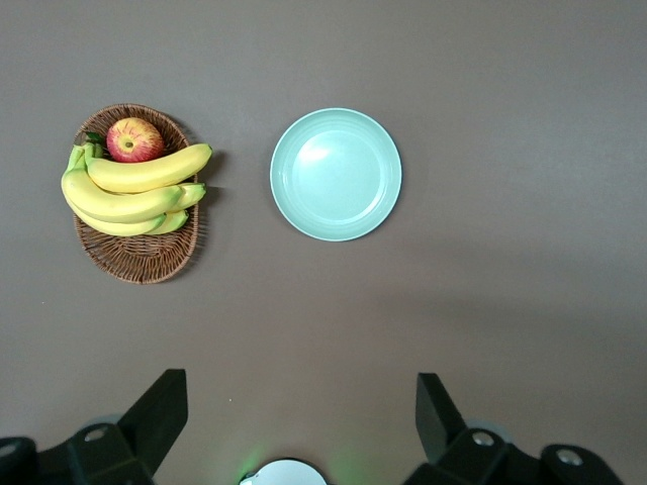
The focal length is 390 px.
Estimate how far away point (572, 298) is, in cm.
62.8
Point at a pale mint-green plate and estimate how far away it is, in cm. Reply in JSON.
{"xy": [336, 171], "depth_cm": 61.2}
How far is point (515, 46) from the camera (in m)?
0.568
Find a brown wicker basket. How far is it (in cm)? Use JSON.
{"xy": [140, 260], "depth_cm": 65.6}
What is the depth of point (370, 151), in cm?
60.2
